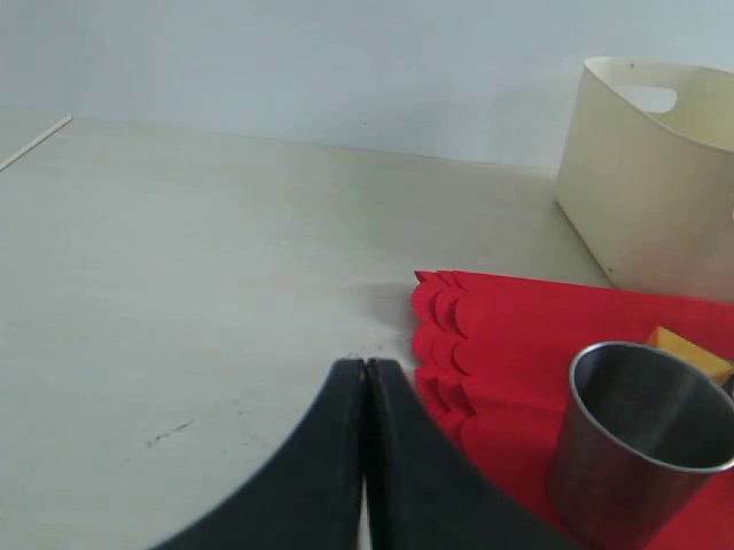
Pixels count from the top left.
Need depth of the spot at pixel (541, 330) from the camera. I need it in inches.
It's 15.0 inches away.
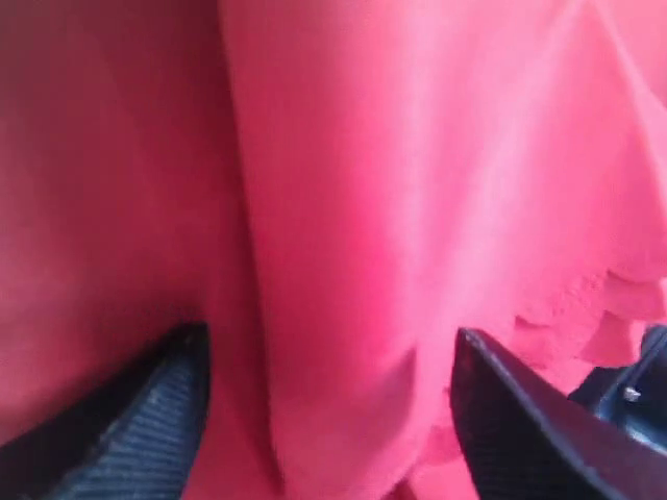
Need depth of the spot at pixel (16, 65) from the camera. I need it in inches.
It's 3.4 inches away.
